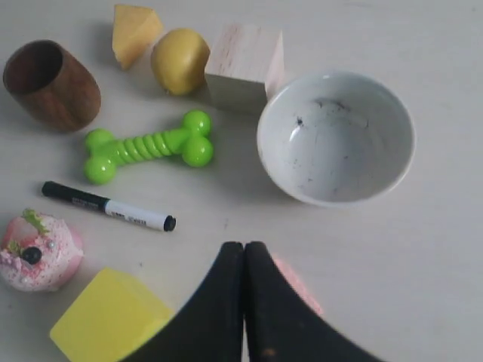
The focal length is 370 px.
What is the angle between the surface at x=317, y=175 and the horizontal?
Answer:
Roughly 3 degrees.
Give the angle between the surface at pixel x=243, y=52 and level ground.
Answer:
Roughly 1 degree.
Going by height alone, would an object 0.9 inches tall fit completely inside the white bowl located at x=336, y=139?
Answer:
Yes.
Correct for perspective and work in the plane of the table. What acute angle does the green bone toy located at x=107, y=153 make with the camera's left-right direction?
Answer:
Roughly 6 degrees.
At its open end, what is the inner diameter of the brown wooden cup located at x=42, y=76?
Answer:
Roughly 2.5 inches.
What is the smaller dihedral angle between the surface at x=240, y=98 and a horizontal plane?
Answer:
Roughly 88 degrees.
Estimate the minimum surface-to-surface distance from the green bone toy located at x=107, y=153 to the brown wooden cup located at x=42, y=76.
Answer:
Roughly 1.0 inches.
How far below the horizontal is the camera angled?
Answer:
Roughly 67 degrees.
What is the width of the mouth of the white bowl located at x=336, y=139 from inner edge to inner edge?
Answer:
Roughly 4.7 inches.
